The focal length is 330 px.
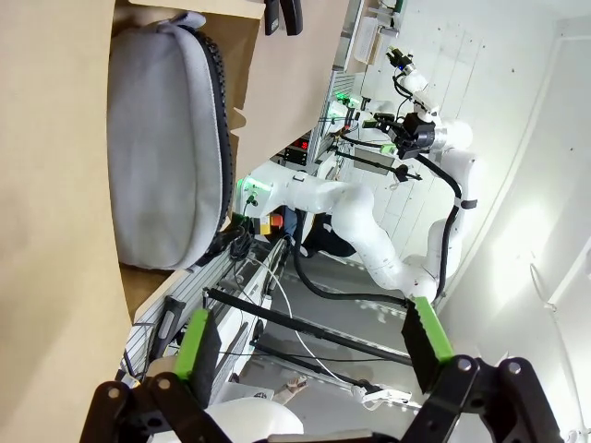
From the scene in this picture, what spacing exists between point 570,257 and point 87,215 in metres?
2.62

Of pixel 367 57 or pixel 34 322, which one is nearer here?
pixel 34 322

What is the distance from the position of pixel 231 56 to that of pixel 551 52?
12.598ft

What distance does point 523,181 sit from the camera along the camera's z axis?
2926 mm

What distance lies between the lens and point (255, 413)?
1.160ft

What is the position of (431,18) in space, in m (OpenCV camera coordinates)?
(1.373, -2.093, 2.726)

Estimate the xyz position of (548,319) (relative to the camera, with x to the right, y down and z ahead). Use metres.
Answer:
(1.799, 0.662, 1.828)

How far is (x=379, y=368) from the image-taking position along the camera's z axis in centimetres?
331.9

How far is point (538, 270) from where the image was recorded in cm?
218.6

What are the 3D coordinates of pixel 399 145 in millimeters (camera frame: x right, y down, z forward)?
(249, -195, 762)

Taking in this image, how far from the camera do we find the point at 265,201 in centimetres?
101.2

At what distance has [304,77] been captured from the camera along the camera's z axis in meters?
0.74

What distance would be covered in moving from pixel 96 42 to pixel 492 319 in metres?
3.44

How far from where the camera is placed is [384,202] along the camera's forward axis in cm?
391.0

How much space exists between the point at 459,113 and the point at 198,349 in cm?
370.2

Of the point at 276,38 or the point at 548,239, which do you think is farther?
the point at 548,239

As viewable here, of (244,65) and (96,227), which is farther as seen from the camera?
(244,65)

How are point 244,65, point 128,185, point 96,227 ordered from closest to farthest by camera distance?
point 96,227 → point 128,185 → point 244,65

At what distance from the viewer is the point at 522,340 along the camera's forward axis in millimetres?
2097

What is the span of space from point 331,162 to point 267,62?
2015mm

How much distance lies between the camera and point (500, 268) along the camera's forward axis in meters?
2.93

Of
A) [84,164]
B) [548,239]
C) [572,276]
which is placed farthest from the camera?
[548,239]

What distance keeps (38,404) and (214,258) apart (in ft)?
2.96
